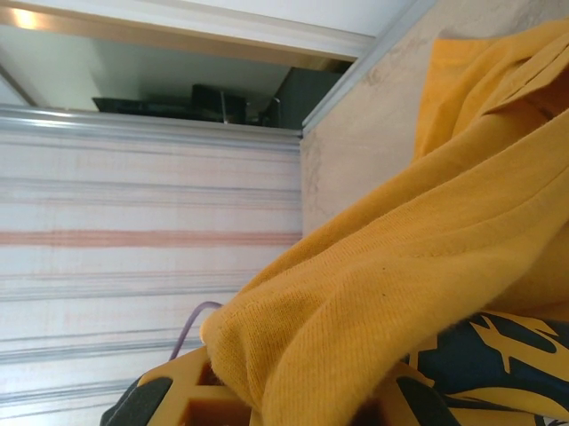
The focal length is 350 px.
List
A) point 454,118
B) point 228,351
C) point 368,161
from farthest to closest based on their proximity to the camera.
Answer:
point 368,161, point 454,118, point 228,351

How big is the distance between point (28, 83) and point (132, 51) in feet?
4.102

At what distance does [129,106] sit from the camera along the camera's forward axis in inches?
146.41

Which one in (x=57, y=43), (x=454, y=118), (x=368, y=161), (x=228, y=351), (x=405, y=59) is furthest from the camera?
(x=57, y=43)

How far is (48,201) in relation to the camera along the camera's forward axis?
71.2cm

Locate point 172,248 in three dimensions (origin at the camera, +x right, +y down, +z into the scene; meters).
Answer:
(-0.241, 0.082, 0.769)

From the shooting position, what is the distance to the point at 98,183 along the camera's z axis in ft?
2.443

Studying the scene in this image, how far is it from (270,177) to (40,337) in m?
0.579

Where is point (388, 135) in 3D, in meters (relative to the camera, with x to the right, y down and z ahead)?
(0.144, -0.103, 0.475)

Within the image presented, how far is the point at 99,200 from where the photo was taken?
2.430 feet

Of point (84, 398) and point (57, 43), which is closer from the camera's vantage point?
point (84, 398)

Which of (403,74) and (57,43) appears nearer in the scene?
(403,74)

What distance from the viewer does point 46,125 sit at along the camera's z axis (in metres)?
0.728

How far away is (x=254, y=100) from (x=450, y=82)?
3.782 m

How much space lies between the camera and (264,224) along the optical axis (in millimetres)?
836

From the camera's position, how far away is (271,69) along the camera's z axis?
3.398 metres

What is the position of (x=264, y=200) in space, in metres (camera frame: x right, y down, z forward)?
(-0.043, -0.026, 0.844)

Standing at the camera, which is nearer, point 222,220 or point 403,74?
point 403,74

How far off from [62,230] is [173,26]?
1.512 ft

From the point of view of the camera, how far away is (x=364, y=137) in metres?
0.533

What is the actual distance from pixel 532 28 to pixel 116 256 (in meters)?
0.754

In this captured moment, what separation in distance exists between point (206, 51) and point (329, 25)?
0.221 metres

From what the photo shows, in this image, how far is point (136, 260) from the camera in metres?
0.745
